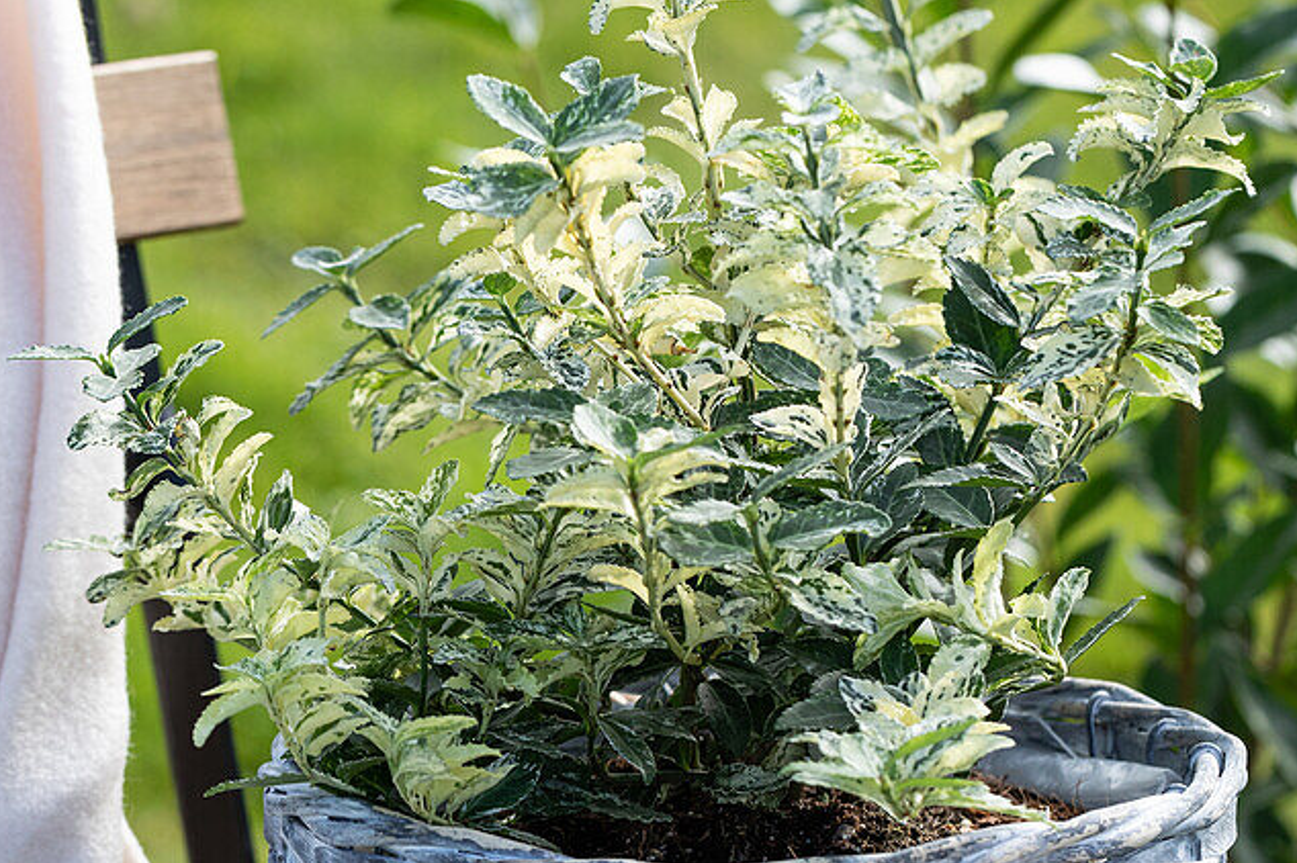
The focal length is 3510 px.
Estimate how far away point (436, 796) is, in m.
0.696
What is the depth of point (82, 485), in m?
0.833
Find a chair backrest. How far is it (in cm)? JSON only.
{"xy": [146, 205], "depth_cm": 98.2}
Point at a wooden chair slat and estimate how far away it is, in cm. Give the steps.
Pixel: (168, 146)
Opposite edges: (150, 56), (185, 234)
Size in the image = √((185 − 150)² + (234 − 56)²) = 181 px
Actual size ≈ 5.1 cm
Distance = focal length × actual size / size in the image = 3510 × 5.1 / 181 = 98.9 cm
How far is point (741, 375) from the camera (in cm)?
73.0
